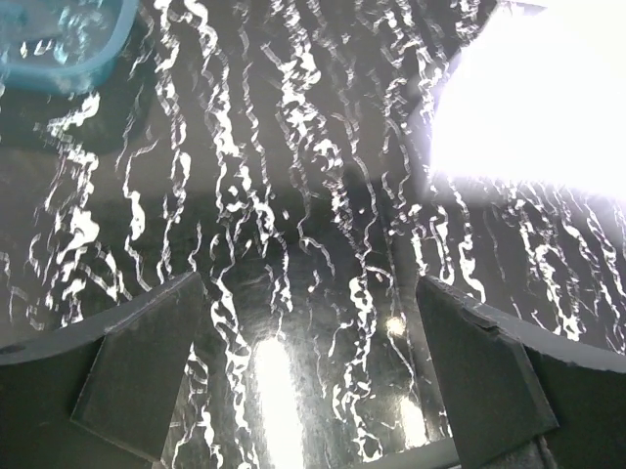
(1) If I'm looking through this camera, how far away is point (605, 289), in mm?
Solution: 587 mm
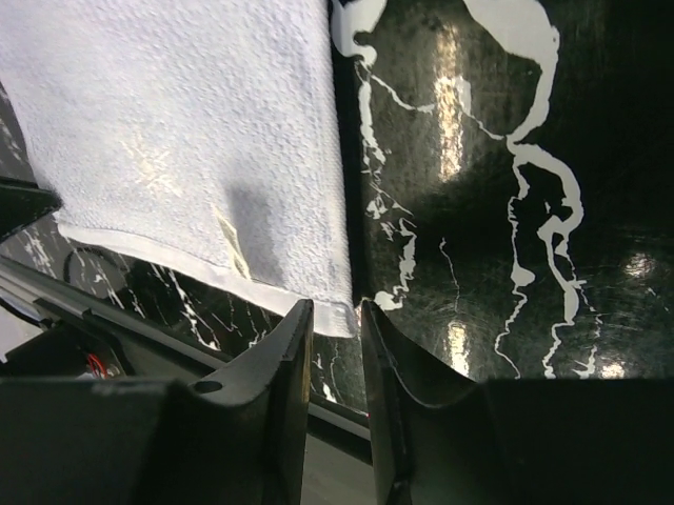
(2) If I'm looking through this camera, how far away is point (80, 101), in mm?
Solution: 202 mm
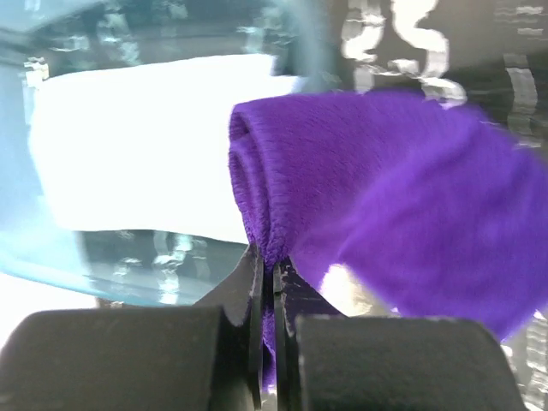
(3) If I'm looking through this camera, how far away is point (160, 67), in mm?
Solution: 286 mm
